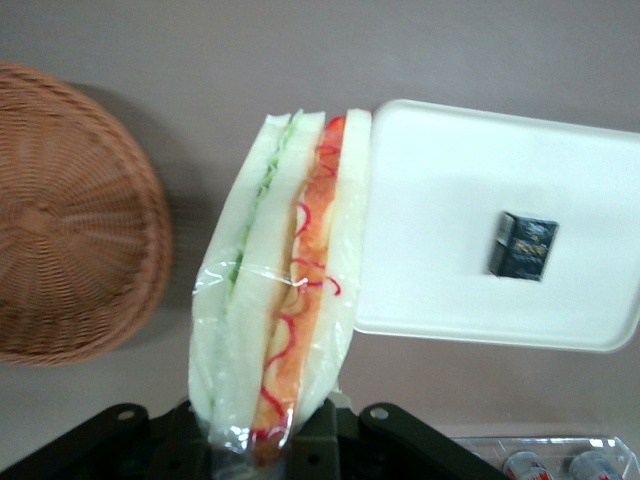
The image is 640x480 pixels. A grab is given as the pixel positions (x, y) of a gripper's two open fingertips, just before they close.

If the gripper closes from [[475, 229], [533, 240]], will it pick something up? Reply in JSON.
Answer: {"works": false, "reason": "finger_hits_object"}

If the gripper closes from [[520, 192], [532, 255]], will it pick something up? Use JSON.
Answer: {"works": false, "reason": "finger_hits_object"}

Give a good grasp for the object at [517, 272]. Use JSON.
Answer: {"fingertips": [[482, 246], [545, 273]]}

